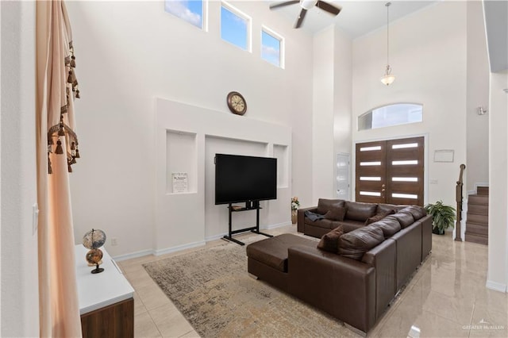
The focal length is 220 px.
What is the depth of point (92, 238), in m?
2.00
